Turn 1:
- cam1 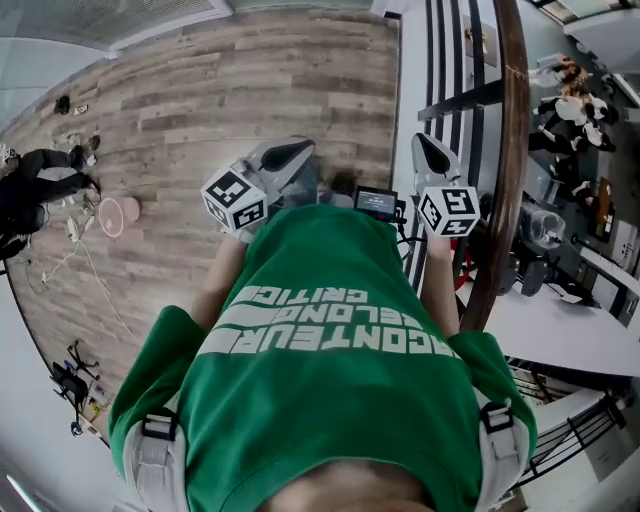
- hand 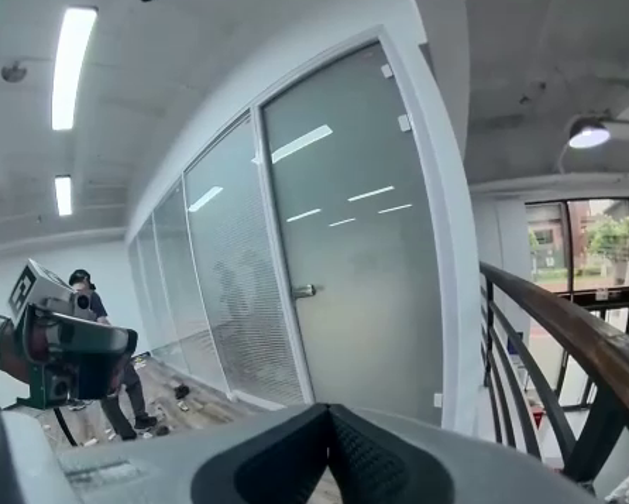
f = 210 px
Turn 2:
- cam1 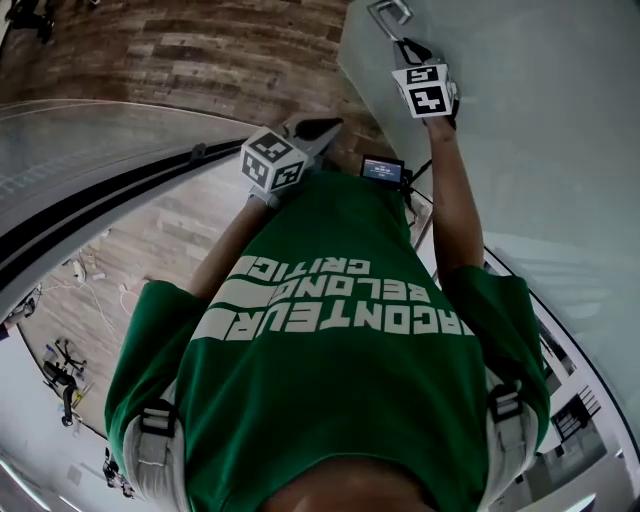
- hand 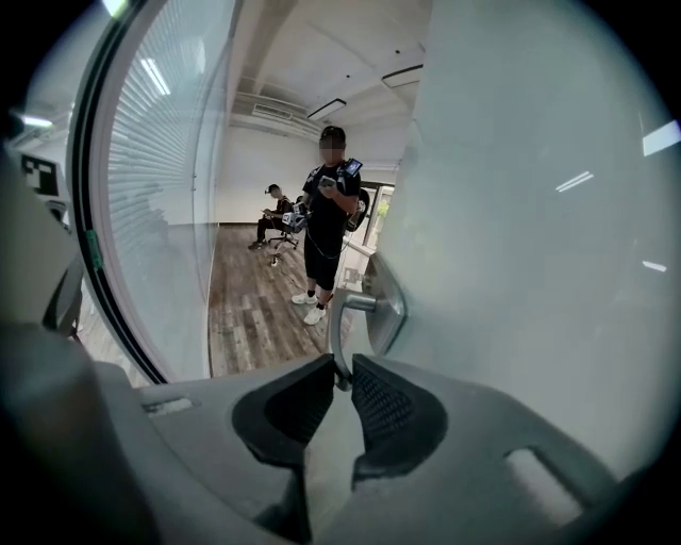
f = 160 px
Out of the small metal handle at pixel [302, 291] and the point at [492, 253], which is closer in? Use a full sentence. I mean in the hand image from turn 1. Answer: Of the two, the small metal handle at pixel [302, 291] and the point at [492, 253], the one nearest the camera is the small metal handle at pixel [302, 291].
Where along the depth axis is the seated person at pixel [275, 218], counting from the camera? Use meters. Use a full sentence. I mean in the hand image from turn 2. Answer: Measured from the camera, the seated person at pixel [275, 218] is 2.83 m away.
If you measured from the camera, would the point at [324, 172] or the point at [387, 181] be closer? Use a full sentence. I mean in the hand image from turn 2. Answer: Out of the point at [324, 172] and the point at [387, 181], closest to the camera is the point at [324, 172].
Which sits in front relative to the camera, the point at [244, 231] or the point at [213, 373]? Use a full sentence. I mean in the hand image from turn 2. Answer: Weighing the point at [244, 231] against the point at [213, 373] for camera distance, the nearer is the point at [213, 373].
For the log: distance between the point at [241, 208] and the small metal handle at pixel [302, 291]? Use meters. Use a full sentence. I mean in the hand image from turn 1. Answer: The small metal handle at pixel [302, 291] lies at a distance from the point at [241, 208] of about 0.75 m.
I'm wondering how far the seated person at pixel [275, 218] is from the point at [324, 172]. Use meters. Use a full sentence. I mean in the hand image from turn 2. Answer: distance from the point at [324, 172] to the seated person at pixel [275, 218] is roughly 2.09 m
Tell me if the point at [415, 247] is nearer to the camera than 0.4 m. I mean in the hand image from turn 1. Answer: No
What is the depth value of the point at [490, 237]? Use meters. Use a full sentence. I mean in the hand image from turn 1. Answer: The point at [490, 237] has a depth from the camera of 2.82 m.
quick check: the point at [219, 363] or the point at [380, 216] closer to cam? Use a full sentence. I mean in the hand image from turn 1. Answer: Out of the point at [219, 363] and the point at [380, 216], closest to the camera is the point at [380, 216].
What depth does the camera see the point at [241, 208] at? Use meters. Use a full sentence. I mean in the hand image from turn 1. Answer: The scene depth at the point at [241, 208] is 1.52 m.
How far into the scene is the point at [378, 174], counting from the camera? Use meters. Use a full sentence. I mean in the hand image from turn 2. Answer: Looking through the camera, the point at [378, 174] is about 3.36 m away.
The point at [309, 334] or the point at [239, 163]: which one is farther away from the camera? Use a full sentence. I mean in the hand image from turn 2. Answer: Given the point at [309, 334] and the point at [239, 163], the farther one from the lens is the point at [239, 163].
